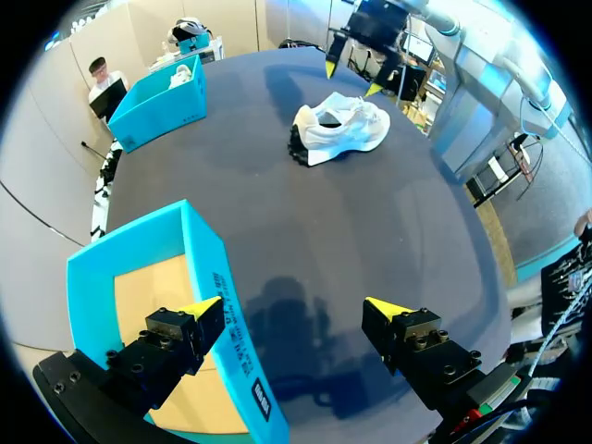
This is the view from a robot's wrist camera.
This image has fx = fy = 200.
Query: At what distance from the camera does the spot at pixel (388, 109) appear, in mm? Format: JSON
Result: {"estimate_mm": 526}
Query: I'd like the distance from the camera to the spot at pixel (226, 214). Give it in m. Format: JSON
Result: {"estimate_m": 0.354}
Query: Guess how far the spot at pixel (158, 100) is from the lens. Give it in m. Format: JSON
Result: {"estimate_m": 0.351}
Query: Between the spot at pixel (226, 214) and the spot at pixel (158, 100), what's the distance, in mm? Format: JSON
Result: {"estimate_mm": 399}
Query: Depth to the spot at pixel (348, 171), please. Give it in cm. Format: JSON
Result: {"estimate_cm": 40.2}
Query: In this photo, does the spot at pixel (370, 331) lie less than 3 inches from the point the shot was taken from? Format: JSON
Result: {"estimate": false}
